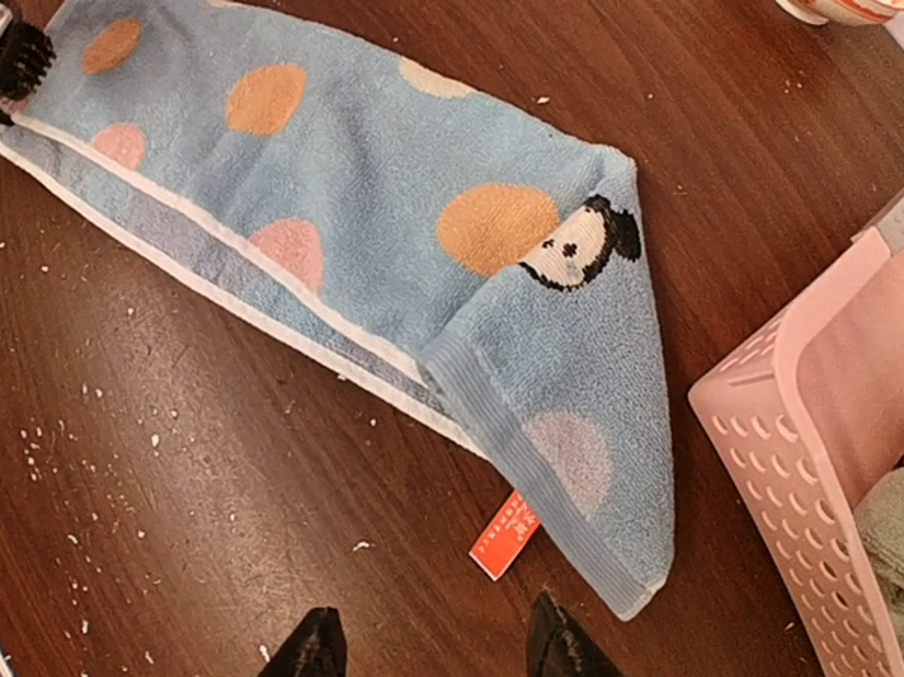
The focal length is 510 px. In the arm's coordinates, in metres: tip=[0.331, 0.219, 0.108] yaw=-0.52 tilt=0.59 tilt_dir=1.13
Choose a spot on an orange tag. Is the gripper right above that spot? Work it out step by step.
Orange tag: at (504, 534)
Spot straight below the gripper: (449, 544)
Gap right in the picture ≈ 0.020 m
Gap up in the picture ≈ 0.005 m
Picture right, in the arm's axes = (cos(yaw), sin(yaw)) = (cos(-0.52), sin(-0.52)) = (0.868, -0.497)
Picture up, in the arm's axes = (-sin(yaw), cos(yaw)) = (0.497, 0.868)
Move = gap right · picture right + gap up · picture up = 0.020 · (0.868, -0.497) + 0.005 · (0.497, 0.868) = (0.020, -0.006) m
Goal = tip + move = (0.331, 0.219) + (0.020, -0.006) = (0.351, 0.213) m
Length of the move = √(0.020² + (-0.006)²) = 0.021 m
Lined up (within 0.02 m)? 0.021 ≥ 0.02, so no
